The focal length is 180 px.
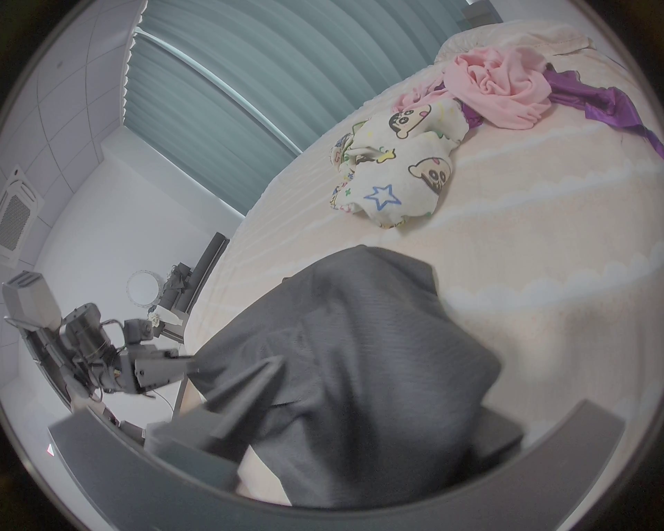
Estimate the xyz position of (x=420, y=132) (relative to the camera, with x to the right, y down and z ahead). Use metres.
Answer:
(0.095, -0.143, 0.152)

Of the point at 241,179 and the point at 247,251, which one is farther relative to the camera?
the point at 241,179

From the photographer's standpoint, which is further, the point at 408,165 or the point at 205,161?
the point at 205,161

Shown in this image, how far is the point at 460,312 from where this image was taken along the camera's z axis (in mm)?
95

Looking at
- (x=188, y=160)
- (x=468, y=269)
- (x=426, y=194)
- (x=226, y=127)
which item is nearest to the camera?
(x=468, y=269)

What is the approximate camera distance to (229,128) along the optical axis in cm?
134.7

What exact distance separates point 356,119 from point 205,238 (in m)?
2.50

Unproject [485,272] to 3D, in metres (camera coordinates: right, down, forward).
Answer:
(0.100, 0.004, 0.095)

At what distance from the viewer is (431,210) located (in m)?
0.14

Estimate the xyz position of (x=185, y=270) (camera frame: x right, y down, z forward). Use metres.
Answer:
(-1.886, 0.060, 1.922)

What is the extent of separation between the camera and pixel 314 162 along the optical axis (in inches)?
24.64

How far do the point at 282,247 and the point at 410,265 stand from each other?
0.953 feet

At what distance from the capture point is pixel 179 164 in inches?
70.50

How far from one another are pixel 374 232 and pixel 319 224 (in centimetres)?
12.9

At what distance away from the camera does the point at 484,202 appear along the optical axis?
4.49 inches

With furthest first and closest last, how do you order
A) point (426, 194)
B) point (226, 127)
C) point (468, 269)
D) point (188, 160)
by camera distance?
point (188, 160) > point (226, 127) > point (426, 194) > point (468, 269)

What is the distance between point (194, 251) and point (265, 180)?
1.40m

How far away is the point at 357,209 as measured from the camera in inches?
6.30

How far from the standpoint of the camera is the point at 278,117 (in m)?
1.23

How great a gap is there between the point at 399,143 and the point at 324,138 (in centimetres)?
95.1

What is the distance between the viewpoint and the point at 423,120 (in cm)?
14.4

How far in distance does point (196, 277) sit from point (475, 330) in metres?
2.66

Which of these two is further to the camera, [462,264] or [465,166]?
[465,166]
